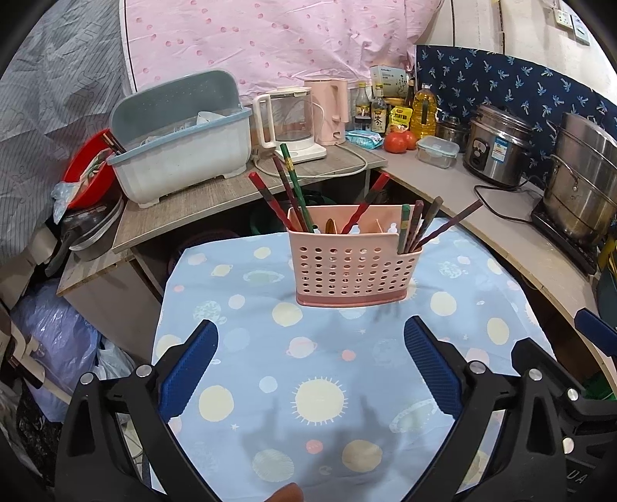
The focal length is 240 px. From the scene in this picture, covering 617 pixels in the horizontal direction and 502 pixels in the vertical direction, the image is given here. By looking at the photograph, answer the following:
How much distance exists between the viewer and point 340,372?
0.934ft

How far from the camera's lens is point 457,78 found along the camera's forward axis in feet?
2.359

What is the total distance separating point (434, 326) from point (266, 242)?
14.17 inches

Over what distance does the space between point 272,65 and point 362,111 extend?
1.495 ft

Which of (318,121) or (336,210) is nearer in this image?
(336,210)

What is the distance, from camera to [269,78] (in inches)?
26.86

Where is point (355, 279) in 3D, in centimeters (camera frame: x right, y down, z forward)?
(6.5, 4.0, 32.8)

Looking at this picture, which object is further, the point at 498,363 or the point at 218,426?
the point at 498,363

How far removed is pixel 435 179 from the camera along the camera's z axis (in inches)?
24.60

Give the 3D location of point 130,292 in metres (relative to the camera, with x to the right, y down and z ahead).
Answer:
(-0.542, 0.128, 0.565)

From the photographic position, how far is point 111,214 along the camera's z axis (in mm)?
507

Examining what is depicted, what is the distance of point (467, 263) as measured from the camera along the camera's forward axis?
0.414 meters

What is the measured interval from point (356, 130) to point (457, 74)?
606 millimetres

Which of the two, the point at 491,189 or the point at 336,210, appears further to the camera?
the point at 491,189

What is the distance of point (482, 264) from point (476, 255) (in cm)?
2.9

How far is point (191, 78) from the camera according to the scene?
47.2 centimetres

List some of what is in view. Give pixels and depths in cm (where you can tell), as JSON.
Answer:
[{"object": "pink caddy", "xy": [353, 266], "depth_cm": 31.0}, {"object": "pink kettle", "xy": [331, 110], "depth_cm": 68.2}, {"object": "glass kettle", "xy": [289, 123]}, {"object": "grey shelf", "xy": [185, 216], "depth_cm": 48.9}, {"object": "blue cloth", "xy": [347, 366], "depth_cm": 29.0}, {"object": "dish rack", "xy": [181, 162], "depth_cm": 50.0}]

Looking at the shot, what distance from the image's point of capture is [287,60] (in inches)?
26.11
